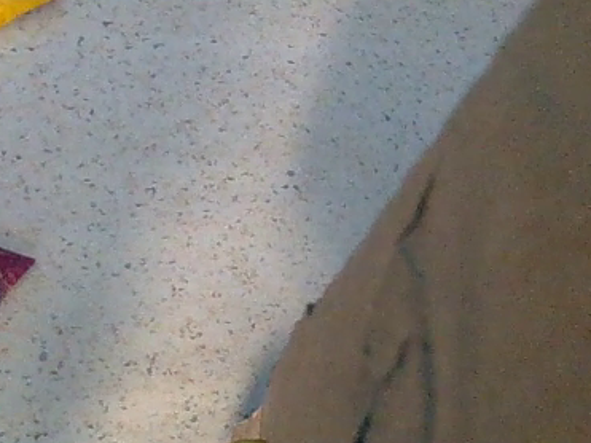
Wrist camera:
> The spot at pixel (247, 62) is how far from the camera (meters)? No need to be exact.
0.37 meters
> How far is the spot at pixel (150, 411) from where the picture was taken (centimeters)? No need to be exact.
32 centimeters
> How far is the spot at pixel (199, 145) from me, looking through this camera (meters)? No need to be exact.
0.35 meters
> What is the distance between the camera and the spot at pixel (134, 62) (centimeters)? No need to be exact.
35 centimeters
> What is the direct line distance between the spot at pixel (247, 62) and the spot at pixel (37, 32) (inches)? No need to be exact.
5 inches
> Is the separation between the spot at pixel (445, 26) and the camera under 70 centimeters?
Yes
